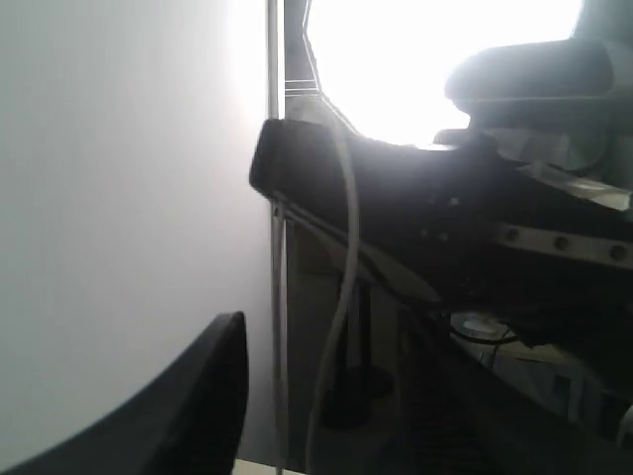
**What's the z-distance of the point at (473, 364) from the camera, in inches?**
Maybe 3.5 inches.

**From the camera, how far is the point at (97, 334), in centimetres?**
78.2 centimetres from the camera.

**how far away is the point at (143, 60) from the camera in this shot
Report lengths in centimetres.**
81.6 centimetres or so.

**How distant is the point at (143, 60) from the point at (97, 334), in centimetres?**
45.3 centimetres or so.

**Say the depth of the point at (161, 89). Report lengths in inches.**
Depth: 34.3 inches.

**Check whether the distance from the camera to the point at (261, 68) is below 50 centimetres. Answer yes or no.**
no

